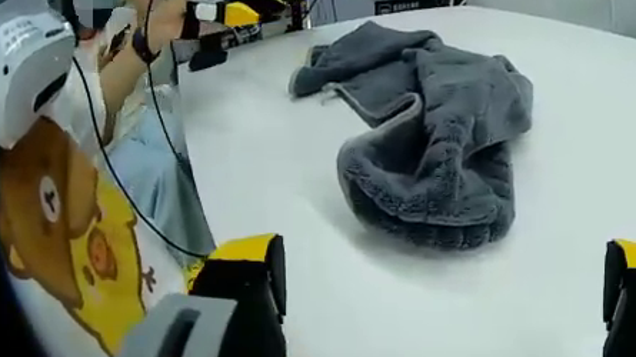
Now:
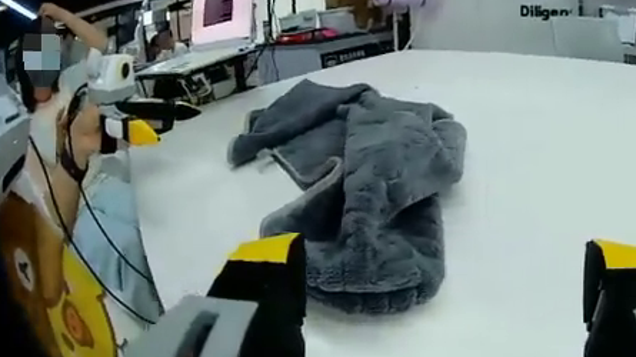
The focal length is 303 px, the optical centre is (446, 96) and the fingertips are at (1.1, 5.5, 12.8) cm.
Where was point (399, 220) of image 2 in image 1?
[472, 161]
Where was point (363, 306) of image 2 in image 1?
[437, 239]
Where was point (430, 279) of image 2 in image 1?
[504, 217]
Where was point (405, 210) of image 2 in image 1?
[480, 151]
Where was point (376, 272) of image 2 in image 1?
[460, 203]
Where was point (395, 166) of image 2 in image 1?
[482, 103]
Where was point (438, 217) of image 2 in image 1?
[508, 162]
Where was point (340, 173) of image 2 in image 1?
[421, 107]
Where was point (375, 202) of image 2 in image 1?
[464, 135]
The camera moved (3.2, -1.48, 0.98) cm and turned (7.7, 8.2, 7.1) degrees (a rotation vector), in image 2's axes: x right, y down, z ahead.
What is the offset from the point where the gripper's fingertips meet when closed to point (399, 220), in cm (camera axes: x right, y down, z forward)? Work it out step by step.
Same point in image 1: (472, 161)
Lens distortion: too large to triangulate
Estimated depth ≈ 20.3 cm
Right of the camera ≈ -3.4 cm
Down from the camera ≈ 8.9 cm
From the fingertips = (right, down, depth) − fingertips = (-3.4, 8.9, 20.3) − (1.1, 5.5, 12.8) = (-4.5, 3.4, 7.5) cm
Would the fingertips close on that exact spot? no
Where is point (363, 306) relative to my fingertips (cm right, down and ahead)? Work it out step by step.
Same point in image 1: (437, 239)
Lens distortion: too large to triangulate
Estimated depth ≈ 13.7 cm
Right of the camera ≈ -4.7 cm
Down from the camera ≈ 11.9 cm
From the fingertips = (right, down, depth) − fingertips = (-4.7, 11.9, 13.7) − (1.1, 5.5, 12.8) = (-5.8, 6.4, 0.9) cm
Would the fingertips close on that exact spot? no
